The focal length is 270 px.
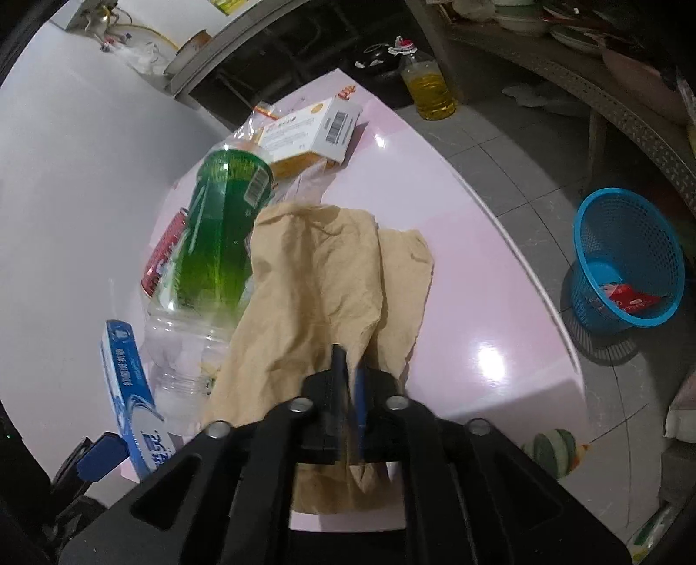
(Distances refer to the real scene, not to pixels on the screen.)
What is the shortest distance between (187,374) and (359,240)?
143 mm

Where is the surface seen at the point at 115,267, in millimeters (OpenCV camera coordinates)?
(-523, -46, 442)

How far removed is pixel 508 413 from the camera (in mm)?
84

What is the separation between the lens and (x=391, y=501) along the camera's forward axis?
92mm

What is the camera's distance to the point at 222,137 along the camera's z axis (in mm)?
1028

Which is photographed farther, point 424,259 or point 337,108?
point 337,108

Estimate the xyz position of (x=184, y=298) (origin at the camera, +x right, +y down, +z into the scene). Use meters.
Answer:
(-0.102, 0.007, 0.149)

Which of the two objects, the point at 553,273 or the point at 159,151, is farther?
the point at 159,151

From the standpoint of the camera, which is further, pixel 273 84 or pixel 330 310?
pixel 273 84

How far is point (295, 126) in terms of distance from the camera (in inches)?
8.61

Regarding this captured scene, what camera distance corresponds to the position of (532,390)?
82 mm

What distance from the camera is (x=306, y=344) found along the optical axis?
0.12 m

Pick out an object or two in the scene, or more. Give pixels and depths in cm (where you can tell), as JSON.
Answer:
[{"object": "oil bottle", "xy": [428, 91], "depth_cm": 78.4}, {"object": "blue basket", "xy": [582, 243]}, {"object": "crumpled brown paper", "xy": [321, 269], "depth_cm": 13.9}, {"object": "green plastic bottle", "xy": [217, 243], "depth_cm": 16.9}, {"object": "pink table", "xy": [478, 282], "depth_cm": 11.3}]

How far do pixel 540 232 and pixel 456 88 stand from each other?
26.97 inches

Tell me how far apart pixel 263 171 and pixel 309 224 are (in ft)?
0.32

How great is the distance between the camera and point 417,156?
0.17 m

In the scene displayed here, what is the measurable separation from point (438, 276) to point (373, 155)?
122 mm

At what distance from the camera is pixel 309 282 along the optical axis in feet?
0.43
